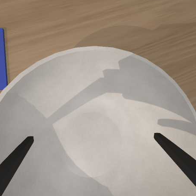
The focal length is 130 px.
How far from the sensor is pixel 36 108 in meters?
0.114

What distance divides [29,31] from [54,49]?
1.29 inches

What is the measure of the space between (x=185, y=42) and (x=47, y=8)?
0.180m

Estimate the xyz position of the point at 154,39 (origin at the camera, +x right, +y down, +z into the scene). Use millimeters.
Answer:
(72, -75, 174)

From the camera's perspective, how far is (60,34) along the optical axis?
145 millimetres

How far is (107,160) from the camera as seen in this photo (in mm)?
140

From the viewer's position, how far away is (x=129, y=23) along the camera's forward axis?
167mm

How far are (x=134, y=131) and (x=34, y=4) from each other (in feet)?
0.594

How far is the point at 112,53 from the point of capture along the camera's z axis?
0.103 metres

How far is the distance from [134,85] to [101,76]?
0.033 metres

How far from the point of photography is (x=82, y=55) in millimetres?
100

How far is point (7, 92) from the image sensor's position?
0.080m

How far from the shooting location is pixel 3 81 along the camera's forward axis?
0.123 meters

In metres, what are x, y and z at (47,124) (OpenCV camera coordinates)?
(-0.050, 0.027, 0.125)
